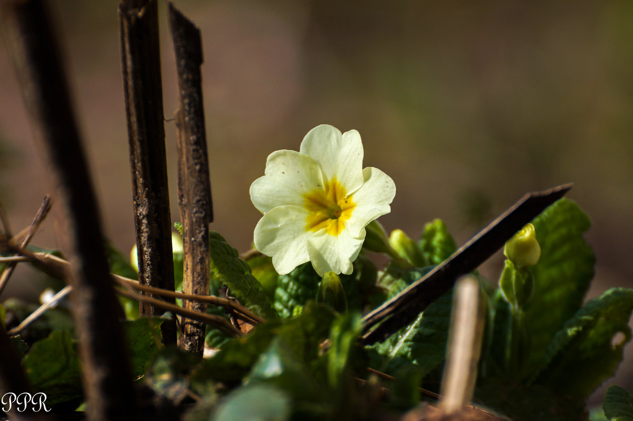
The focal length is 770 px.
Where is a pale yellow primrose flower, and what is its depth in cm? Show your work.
Pixel: (319, 202)
Opposite edges: (276, 269), (360, 135)
Apparent span = √((360 − 276)² + (269 − 135)²) = 158 px
Physical span ≈ 3.4 cm
Distance from the camera = focal length × physical span ÷ apparent span = 770 × 3.4 ÷ 158 = 16.6 cm
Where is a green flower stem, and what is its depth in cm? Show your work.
Pixel: (516, 344)
Opposite edges: (514, 380), (517, 307)
Apparent span = √((517 − 514)² + (380 − 307)²) = 73 px
Physical span ≈ 1.7 cm
Distance from the camera = focal length × physical span ÷ apparent span = 770 × 1.7 ÷ 73 = 17.9 cm
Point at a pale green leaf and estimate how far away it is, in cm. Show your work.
Pixel: (237, 276)
Opposite edges: (209, 233), (269, 317)
Apparent span = √((269 − 209)² + (317 − 233)²) = 103 px
Physical span ≈ 2.1 cm
Distance from the camera = focal length × physical span ÷ apparent span = 770 × 2.1 ÷ 103 = 15.7 cm
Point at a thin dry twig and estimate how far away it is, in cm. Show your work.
Pixel: (186, 312)
Opposite edges: (118, 289), (241, 332)
Apparent span = √((241 − 118)² + (332 − 289)²) = 130 px
Physical span ≈ 2.2 cm
Distance from the camera = focal length × physical span ÷ apparent span = 770 × 2.2 ÷ 130 = 13.0 cm
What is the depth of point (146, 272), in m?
0.14
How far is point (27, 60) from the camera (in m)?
0.10
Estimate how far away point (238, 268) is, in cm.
15.3
